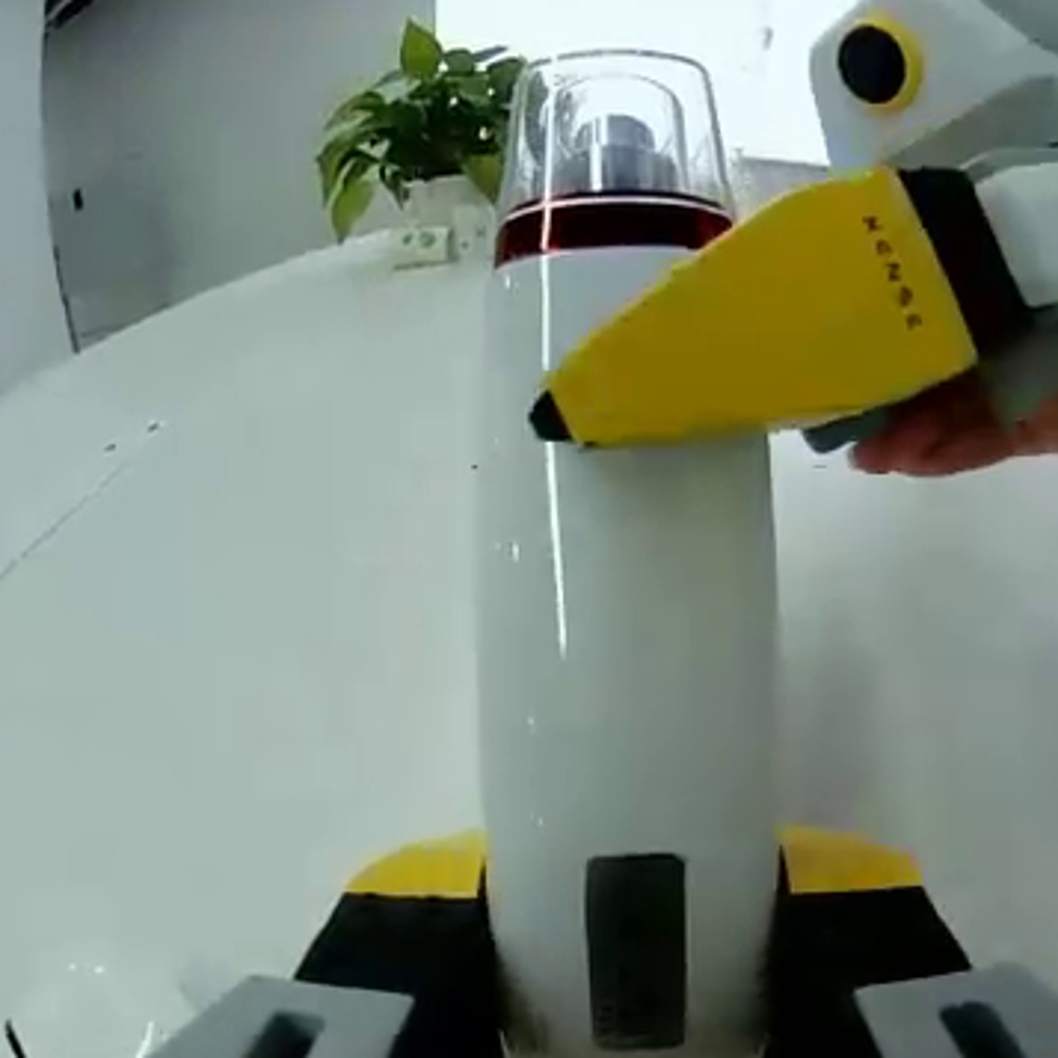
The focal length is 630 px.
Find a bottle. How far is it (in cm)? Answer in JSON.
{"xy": [629, 665], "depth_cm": 7.2}
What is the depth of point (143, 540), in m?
0.23
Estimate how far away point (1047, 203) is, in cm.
5.6
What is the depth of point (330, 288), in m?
0.70
